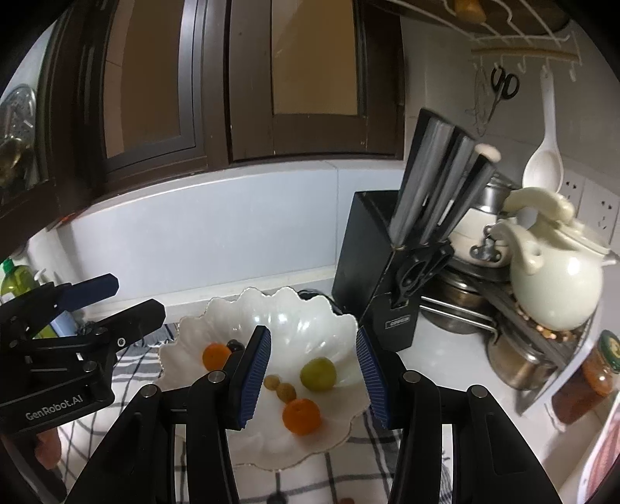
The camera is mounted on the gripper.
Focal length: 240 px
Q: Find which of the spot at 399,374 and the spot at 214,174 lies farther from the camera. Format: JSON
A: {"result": "spot at 214,174"}
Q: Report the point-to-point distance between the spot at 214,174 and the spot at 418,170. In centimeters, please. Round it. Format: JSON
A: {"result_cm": 32}
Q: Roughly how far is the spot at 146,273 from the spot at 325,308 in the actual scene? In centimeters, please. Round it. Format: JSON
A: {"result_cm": 33}
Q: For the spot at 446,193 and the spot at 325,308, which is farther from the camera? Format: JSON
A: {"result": "spot at 325,308"}
